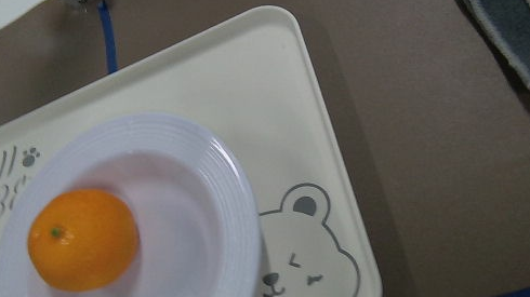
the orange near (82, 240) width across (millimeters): 73
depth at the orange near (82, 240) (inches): 13.4
